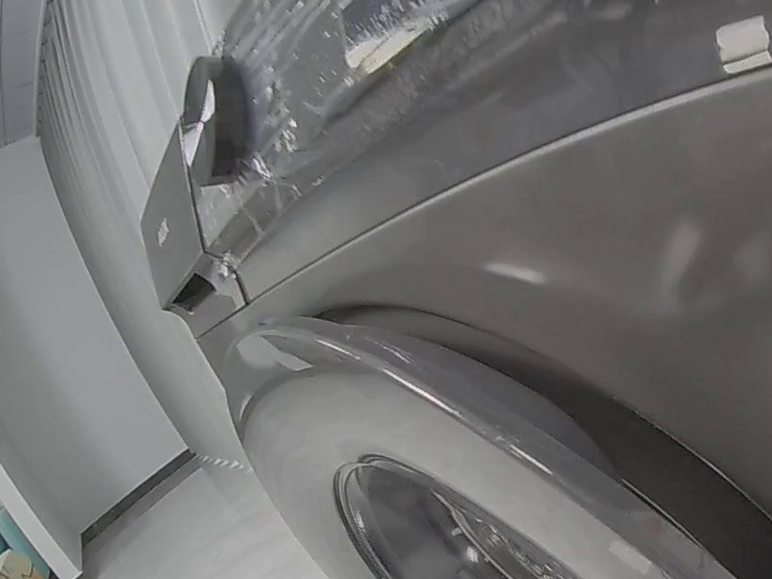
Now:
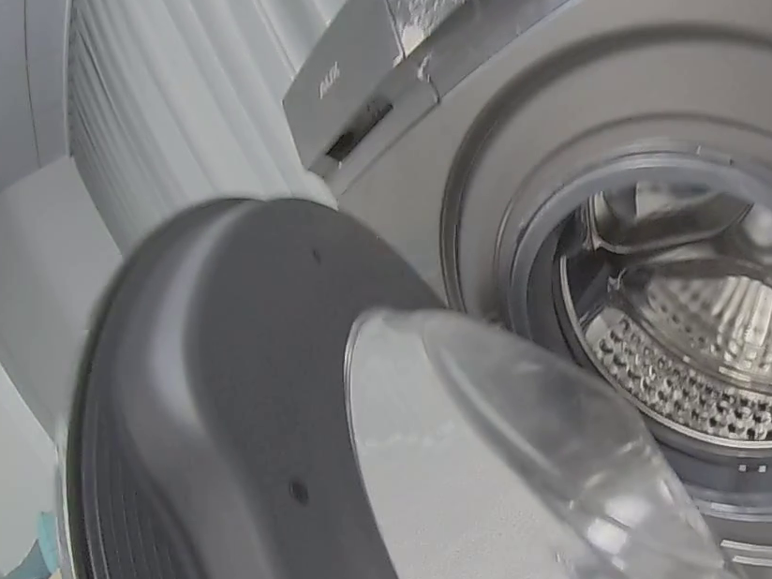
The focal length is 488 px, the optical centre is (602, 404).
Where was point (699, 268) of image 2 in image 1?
hidden
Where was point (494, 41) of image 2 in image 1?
[278, 265]
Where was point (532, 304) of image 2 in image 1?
[377, 502]
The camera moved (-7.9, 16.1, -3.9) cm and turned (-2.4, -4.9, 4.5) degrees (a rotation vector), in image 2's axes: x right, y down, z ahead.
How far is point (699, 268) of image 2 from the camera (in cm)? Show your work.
Match in image 1: hidden, so can't triangulate
Depth ~ 62.9 cm
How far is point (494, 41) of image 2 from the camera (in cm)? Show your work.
Match in image 1: (278, 265)
Lens distortion: too large to triangulate
Depth ~ 25.9 cm
